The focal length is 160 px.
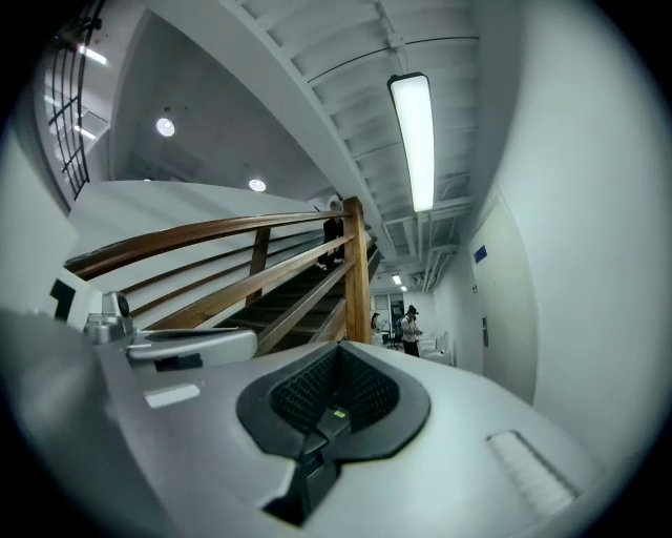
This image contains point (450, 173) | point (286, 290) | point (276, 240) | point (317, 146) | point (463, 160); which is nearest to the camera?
point (317, 146)

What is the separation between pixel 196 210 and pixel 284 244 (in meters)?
1.31

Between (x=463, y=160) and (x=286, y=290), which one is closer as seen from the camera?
(x=463, y=160)

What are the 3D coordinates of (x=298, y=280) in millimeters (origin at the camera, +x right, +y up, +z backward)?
(-574, -198, -2161)

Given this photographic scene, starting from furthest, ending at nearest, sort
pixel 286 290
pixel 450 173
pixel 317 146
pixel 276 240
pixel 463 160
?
pixel 276 240 → pixel 286 290 → pixel 450 173 → pixel 463 160 → pixel 317 146

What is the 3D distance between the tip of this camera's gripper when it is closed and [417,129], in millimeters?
1070

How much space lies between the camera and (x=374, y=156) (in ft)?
3.90

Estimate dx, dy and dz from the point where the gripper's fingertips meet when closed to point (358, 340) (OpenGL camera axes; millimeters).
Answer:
(139, -475, -937)

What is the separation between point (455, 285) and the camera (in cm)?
265.6

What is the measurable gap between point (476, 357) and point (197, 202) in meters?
3.93

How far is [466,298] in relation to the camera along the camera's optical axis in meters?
2.05

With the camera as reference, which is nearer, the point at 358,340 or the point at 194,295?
the point at 358,340

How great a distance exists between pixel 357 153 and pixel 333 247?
2.949ft

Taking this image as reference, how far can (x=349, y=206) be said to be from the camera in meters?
1.39

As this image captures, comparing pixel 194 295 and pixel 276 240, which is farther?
pixel 276 240

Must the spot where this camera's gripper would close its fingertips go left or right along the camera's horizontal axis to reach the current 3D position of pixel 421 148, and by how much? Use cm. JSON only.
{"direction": "right", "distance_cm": 50.8}

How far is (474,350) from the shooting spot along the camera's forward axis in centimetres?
168.5

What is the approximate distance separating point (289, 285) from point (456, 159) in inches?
92.15

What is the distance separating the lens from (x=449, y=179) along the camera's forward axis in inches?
51.66

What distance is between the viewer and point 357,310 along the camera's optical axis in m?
1.11

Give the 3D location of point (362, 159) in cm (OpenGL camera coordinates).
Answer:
(20.1, 93.4, -122.3)

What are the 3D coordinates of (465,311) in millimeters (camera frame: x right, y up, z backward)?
(2046, -744, -2119)

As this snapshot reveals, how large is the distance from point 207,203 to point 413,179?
6.816 ft

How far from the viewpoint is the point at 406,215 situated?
1.73 m

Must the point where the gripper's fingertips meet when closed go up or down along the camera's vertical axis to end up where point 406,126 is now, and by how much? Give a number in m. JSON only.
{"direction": "up", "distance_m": 0.806}

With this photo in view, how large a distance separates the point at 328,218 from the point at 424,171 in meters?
0.78

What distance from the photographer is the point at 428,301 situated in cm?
478.1
